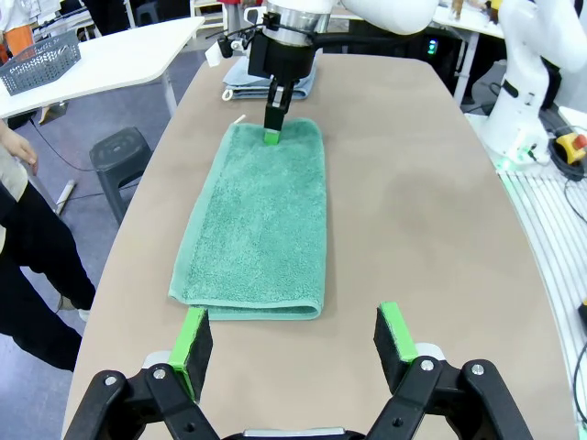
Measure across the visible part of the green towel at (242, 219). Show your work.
Real size ≈ 18.2 cm
Edge pixels: (189, 219), (326, 219)
Size in the image = 326 - 189 = 137 px
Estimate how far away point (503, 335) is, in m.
0.323
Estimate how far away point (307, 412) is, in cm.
28.9
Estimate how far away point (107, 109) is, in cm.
239.9
